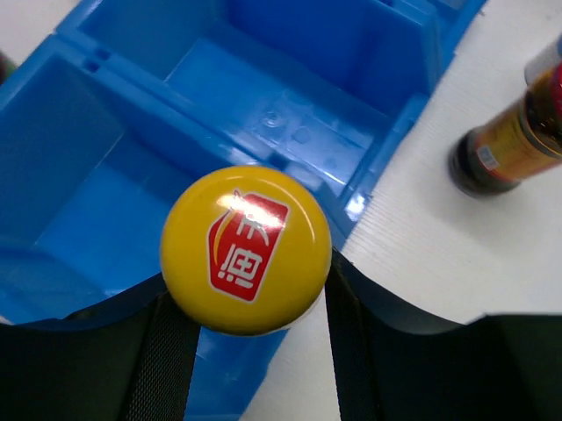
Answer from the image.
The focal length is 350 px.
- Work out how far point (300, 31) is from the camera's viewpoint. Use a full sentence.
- The distance from the camera to point (300, 31) comes out to 30.1 centimetres.
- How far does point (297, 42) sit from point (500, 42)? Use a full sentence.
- Between point (500, 42) and point (297, 42), the distance is 22.5 centimetres.
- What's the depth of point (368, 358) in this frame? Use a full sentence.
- In camera coordinates, point (368, 358) has a depth of 7.3 centimetres.
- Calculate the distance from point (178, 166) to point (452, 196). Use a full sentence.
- Point (178, 166) and point (452, 196) are 25.7 centimetres apart.
